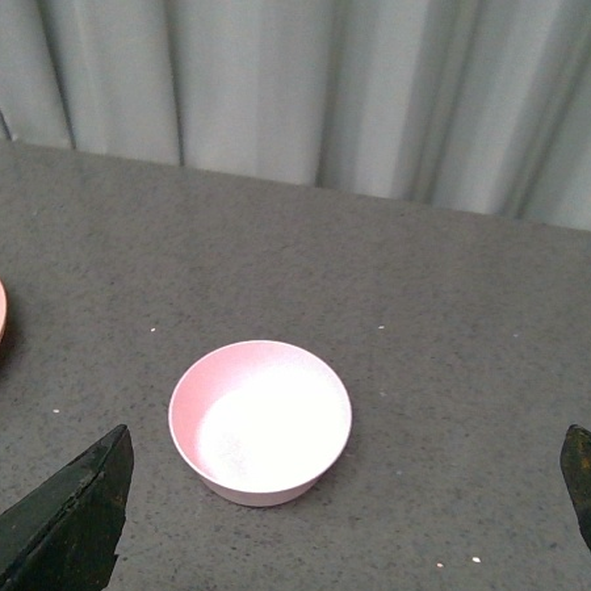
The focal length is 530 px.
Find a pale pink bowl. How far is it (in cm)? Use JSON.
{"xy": [260, 414], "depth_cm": 39.8}
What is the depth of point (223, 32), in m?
0.55
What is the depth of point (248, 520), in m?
0.34
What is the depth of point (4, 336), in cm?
44.0
